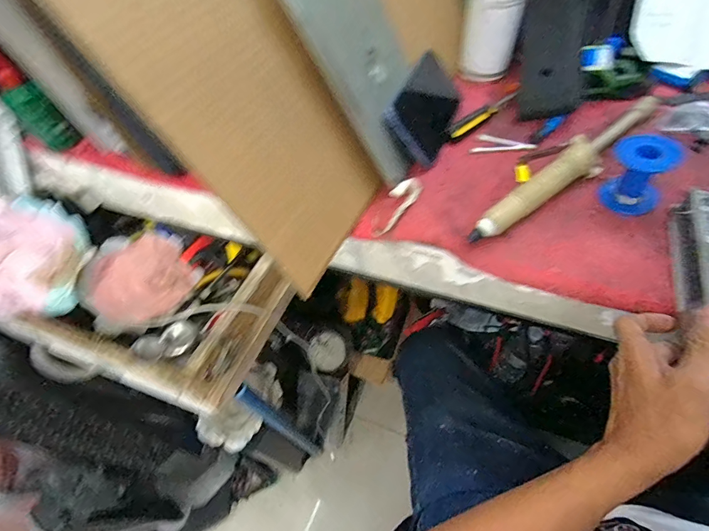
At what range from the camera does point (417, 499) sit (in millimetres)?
507

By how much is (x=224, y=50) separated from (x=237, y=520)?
1065 mm

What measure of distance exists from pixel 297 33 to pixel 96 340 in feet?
1.452

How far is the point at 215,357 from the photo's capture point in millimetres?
459

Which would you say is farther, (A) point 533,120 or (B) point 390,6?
(B) point 390,6

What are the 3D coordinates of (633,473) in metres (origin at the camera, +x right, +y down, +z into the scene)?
(0.197, 0.147, 0.265)

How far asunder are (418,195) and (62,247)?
0.459 metres

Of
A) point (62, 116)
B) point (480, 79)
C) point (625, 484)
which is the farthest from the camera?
point (480, 79)

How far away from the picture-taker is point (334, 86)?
366mm

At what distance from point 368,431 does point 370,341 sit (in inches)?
10.12

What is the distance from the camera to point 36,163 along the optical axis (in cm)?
54.4

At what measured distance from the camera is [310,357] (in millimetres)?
916

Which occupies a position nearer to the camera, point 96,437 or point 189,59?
point 189,59

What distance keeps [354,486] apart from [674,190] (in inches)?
37.28

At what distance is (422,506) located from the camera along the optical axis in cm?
49.4

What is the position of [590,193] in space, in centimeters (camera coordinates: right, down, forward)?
(25.1, -7.6, 41.5)

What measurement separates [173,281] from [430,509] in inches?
18.41

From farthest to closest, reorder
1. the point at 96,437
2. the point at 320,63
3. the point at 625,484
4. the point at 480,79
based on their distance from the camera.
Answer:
the point at 96,437, the point at 480,79, the point at 320,63, the point at 625,484

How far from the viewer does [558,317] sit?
406 mm

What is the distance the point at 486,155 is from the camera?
1.489 feet

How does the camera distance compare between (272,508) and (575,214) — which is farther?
(272,508)

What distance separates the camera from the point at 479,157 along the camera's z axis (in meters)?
0.454

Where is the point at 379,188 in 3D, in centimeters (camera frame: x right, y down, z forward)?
(2.7, -8.0, 41.4)
